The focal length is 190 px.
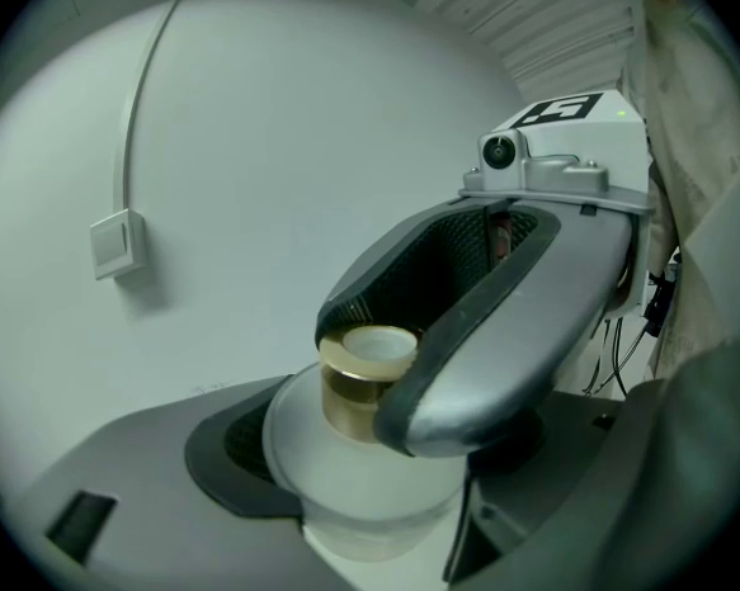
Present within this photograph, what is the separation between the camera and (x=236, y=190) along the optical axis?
22.3 cm

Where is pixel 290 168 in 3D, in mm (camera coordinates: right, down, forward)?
(-126, -200, 253)

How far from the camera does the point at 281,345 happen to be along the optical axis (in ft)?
0.906

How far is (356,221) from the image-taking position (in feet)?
1.029

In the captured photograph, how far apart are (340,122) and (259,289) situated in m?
0.331

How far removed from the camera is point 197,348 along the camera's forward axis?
21.8cm

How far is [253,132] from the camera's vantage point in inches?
8.48

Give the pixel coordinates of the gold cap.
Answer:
[367,367]

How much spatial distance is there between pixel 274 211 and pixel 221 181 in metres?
0.094

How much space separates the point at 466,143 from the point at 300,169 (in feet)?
1.648

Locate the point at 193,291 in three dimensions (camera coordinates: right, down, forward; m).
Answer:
(-0.245, -0.004, 0.211)

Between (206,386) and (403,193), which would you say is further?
(403,193)

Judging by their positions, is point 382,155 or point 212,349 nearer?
point 212,349

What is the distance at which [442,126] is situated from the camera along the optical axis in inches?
15.43

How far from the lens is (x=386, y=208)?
338mm

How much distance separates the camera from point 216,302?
228 millimetres

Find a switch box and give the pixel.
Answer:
(116, 245)

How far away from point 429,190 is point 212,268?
436mm
